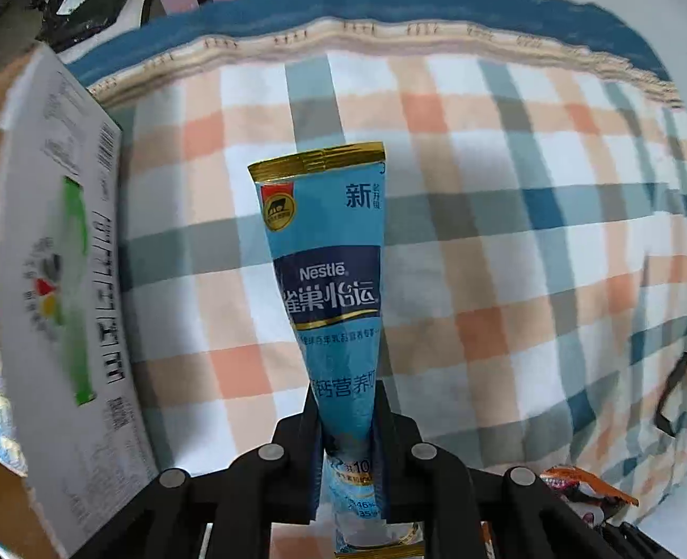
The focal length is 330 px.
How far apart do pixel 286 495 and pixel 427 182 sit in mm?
180

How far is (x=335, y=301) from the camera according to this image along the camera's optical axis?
8.7 cm

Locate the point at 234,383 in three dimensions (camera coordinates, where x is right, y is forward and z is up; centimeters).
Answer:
(-6.3, 17.2, -5.9)

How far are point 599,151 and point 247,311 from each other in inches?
11.65

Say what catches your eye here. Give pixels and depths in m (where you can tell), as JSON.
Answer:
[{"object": "checked bedspread", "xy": [524, 240], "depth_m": 0.191}, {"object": "open cardboard box", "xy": [61, 283]}, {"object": "blue Nestle sachet", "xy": [335, 273], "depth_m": 0.084}]

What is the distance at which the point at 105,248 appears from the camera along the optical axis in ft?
0.51

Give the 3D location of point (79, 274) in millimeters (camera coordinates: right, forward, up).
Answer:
(-134, 125, 6)

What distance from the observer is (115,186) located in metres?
0.17

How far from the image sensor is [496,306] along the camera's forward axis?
0.19 metres

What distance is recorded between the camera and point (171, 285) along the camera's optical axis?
0.17m

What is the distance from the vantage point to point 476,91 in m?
0.20

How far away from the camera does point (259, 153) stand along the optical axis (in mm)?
182

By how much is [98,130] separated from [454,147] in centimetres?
23.3

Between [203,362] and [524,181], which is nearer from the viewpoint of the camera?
[203,362]

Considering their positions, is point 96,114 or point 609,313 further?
point 609,313

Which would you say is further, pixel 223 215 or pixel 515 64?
pixel 515 64

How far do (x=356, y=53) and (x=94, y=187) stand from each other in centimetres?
19.5

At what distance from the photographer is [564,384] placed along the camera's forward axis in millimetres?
187
